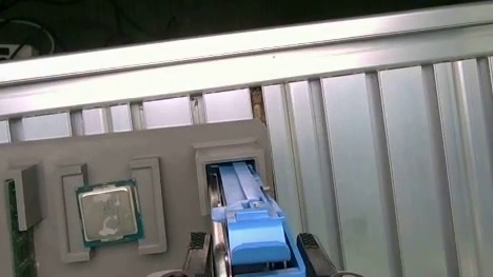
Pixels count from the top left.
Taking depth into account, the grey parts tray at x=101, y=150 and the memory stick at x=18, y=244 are 7.1 centimetres apart.
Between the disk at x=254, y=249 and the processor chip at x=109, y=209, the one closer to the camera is the disk.
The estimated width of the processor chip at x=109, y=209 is 3.7 centimetres.
